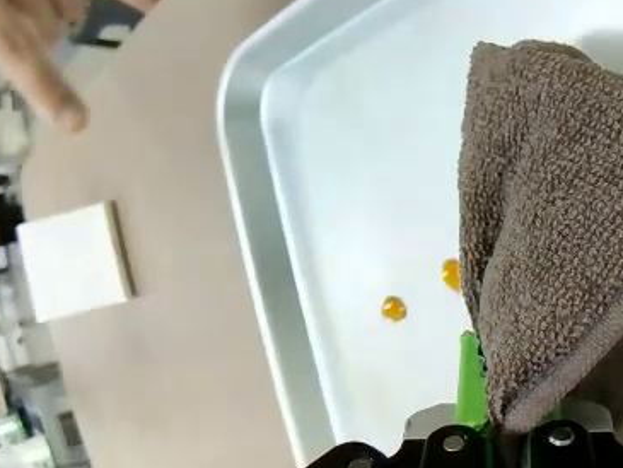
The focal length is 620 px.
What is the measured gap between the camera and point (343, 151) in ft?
1.134

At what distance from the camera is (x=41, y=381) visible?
2.262 metres

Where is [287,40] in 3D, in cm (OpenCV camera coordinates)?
(-1.5, -11.2, 34.9)

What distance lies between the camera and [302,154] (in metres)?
0.374

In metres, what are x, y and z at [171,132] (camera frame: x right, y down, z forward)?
(-0.118, -0.083, 0.508)

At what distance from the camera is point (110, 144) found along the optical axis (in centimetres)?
62.7

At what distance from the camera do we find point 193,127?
1.566ft

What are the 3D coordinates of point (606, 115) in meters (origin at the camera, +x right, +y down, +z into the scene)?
(0.053, -0.021, 0.103)

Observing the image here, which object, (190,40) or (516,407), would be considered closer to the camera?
(516,407)

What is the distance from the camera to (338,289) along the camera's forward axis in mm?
371

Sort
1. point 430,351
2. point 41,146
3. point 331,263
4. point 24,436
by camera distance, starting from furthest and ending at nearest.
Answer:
point 24,436 > point 41,146 > point 331,263 > point 430,351

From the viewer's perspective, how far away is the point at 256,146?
40.1cm

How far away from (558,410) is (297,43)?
287 millimetres

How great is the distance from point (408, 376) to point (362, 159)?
122 millimetres

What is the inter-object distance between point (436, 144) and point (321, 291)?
131 millimetres

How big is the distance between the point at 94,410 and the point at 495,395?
886 mm

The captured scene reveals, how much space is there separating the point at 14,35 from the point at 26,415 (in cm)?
237.6

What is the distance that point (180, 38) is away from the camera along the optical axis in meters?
0.476

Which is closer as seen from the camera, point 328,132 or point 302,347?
point 328,132

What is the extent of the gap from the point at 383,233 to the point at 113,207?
0.400 meters

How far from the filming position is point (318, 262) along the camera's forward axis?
380 millimetres

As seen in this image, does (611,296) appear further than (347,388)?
No

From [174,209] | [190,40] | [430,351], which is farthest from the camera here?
[174,209]
